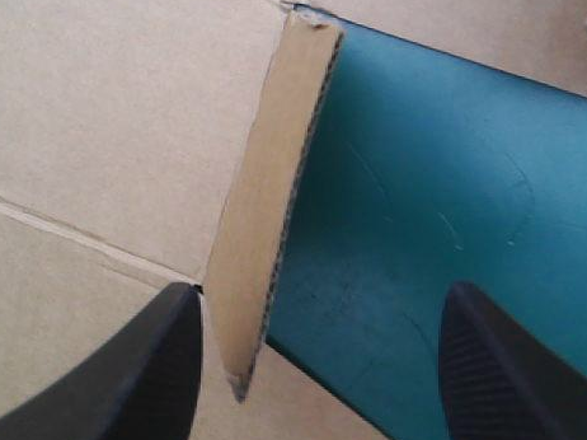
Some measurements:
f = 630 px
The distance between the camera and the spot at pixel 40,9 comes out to 21.2 cm.
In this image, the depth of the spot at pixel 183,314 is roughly 10.8 cm.
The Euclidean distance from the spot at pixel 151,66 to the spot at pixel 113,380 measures 14.3 cm.
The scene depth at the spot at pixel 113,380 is 8.7 cm.
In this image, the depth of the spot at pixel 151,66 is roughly 20.8 cm.
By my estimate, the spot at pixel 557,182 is 19.1 cm from the camera.
